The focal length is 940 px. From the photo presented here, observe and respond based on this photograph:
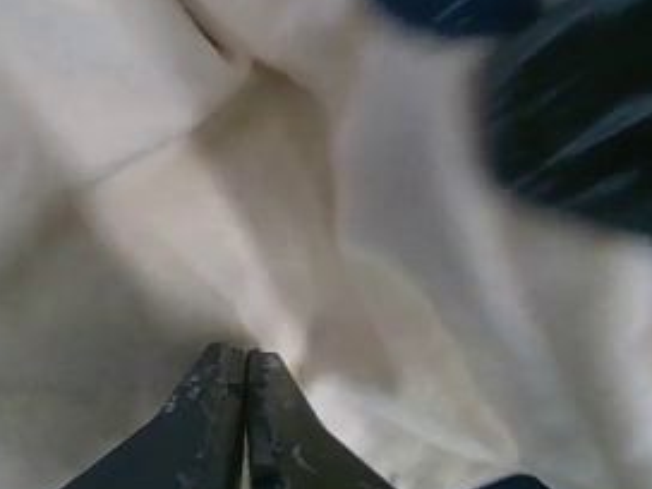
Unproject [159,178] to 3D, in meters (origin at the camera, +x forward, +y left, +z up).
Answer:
(0.143, 0.026, 0.010)

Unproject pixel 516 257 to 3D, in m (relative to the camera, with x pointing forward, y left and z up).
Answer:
(0.172, -0.034, -0.002)

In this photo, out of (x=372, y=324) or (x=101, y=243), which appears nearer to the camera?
(x=101, y=243)

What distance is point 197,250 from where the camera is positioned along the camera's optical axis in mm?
148

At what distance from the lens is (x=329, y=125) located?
0.155 metres

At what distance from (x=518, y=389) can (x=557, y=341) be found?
0.011 metres

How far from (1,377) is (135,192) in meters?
0.036

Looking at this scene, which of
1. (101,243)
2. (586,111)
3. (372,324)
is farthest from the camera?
(372,324)

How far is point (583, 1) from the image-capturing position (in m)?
0.070

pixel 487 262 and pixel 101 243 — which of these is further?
pixel 487 262

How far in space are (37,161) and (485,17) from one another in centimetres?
7.3

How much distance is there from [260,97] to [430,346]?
55mm

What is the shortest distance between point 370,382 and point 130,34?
74mm

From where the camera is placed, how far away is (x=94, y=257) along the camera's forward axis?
141mm

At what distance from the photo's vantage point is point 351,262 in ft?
0.538

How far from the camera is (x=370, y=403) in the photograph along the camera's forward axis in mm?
167

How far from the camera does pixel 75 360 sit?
14.5 cm

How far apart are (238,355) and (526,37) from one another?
8.8cm

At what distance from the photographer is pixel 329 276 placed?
164 mm

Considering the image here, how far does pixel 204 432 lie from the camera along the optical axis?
0.106 meters

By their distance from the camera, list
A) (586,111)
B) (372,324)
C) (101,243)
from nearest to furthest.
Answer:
(586,111), (101,243), (372,324)

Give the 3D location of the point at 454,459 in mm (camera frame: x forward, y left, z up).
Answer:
(171, -23, -39)
